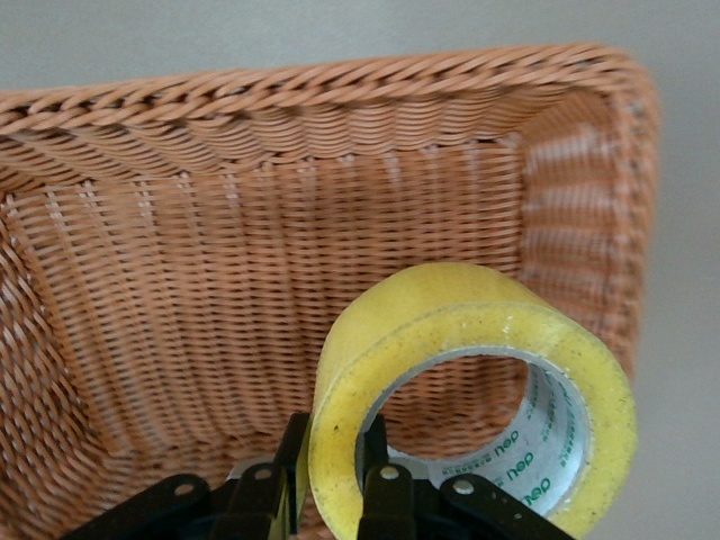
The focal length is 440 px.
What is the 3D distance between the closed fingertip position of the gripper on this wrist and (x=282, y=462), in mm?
41

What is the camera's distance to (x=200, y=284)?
0.244 metres

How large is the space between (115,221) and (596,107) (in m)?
0.237

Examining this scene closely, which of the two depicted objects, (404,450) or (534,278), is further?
(404,450)

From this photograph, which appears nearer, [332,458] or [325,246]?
[332,458]

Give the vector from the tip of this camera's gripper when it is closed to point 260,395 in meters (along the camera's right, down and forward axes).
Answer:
(-0.054, 0.013, 0.107)

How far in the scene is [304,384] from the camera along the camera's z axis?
27.0 centimetres

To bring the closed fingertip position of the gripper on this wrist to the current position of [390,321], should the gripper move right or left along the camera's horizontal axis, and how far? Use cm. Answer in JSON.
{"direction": "right", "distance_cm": 1.9}

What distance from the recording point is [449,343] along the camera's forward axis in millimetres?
132

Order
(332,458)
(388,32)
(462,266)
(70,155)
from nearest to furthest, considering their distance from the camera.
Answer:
1. (332,458)
2. (462,266)
3. (70,155)
4. (388,32)

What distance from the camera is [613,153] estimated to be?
7.25 inches

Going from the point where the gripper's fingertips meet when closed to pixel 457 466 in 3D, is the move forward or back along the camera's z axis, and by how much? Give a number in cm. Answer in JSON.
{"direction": "forward", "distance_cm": 2.5}

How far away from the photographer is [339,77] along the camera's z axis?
0.163 m

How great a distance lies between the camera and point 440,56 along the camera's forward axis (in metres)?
0.164

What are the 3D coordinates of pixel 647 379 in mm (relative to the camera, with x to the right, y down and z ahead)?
(191, 70, 290)

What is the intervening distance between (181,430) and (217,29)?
23.0 centimetres

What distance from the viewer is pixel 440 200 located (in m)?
0.238

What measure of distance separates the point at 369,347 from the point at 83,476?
0.780ft

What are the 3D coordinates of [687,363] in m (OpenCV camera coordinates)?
(0.217, 0.059, 0.288)

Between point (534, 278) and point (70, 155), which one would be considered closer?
point (70, 155)

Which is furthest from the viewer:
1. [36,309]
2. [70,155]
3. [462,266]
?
[36,309]

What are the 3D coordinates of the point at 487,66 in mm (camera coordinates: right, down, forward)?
(47, -79, 166)

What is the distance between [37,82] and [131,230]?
8.0 centimetres

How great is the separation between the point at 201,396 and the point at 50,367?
0.085 metres

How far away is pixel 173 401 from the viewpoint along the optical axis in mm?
267

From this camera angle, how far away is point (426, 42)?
0.216m

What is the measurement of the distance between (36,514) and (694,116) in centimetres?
42.2
